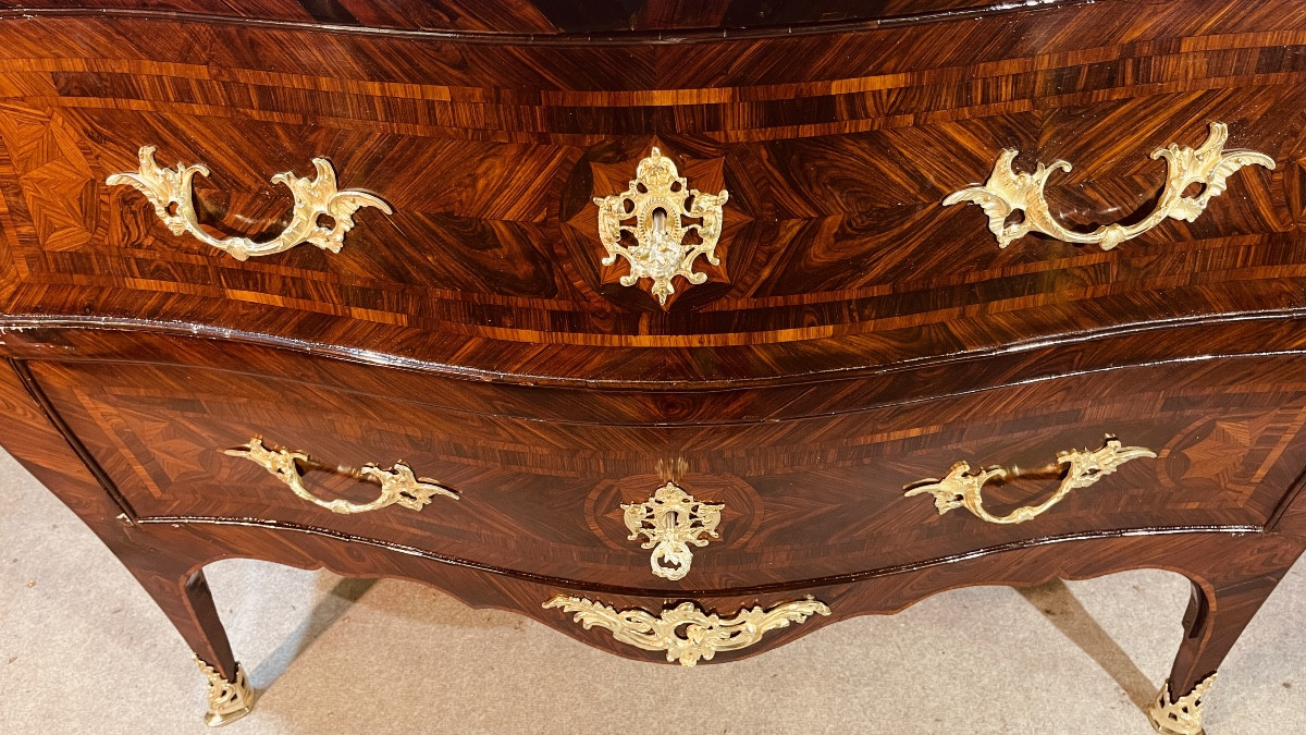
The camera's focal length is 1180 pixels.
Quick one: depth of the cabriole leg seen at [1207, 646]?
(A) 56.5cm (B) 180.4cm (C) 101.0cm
(C) 101.0cm
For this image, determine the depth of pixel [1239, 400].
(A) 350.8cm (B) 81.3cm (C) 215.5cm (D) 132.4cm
(B) 81.3cm
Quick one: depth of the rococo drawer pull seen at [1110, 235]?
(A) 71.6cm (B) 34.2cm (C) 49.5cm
(A) 71.6cm
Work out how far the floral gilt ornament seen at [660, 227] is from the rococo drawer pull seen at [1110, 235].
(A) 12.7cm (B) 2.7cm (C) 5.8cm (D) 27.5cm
(D) 27.5cm
